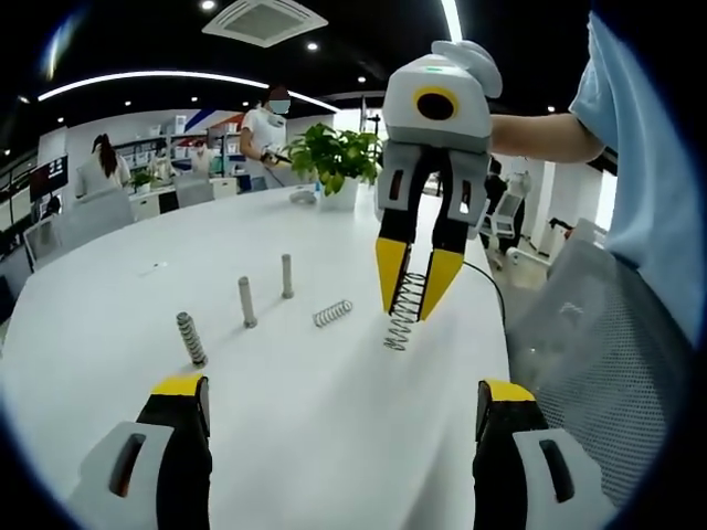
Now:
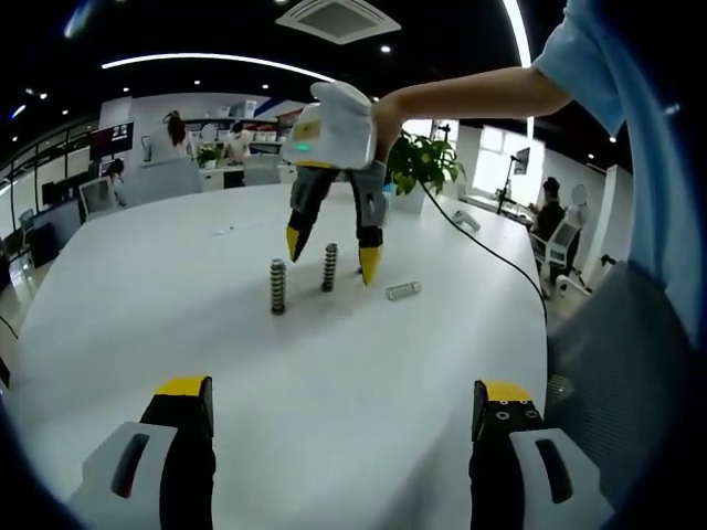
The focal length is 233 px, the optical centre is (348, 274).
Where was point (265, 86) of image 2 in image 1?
[194, 99]
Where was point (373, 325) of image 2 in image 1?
[302, 361]
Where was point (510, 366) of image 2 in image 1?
[467, 376]
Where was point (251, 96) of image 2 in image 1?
[181, 111]
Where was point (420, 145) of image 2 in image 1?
[345, 140]
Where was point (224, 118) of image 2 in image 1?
[156, 137]
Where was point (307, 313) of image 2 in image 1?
[231, 359]
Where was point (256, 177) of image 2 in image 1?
[190, 196]
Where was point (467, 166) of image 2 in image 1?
hidden
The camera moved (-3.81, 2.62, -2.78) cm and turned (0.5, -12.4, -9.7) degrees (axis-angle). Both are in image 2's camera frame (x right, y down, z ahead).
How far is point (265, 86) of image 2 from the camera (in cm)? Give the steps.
In image 1: (194, 99)
Lens distortion: too large to triangulate
Depth by eye: about 418.0 cm
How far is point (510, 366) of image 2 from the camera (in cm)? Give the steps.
In image 1: (467, 376)
Lens distortion: too large to triangulate
Depth by eye: about 19.4 cm
